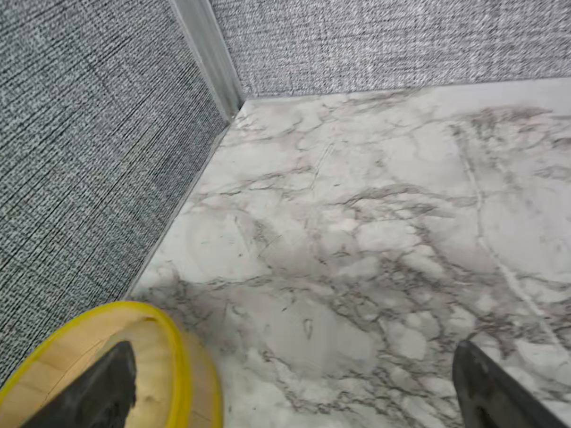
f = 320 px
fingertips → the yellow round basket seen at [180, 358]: 15 cm
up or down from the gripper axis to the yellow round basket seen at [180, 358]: down
